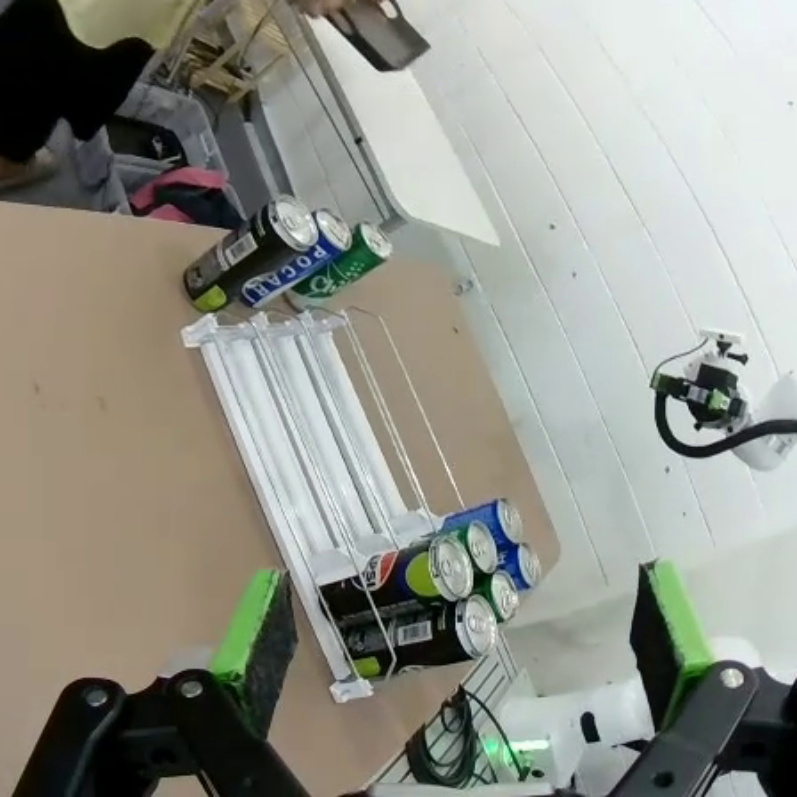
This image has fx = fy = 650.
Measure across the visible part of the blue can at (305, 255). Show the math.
Real span ≈ 13.2 cm
Endpoints: (254, 307), (342, 219)
Span in the image = √((342 − 254)² + (307 − 219)²) = 124 px
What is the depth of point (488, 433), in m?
1.05
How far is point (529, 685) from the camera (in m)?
1.11
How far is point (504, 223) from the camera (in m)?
2.14
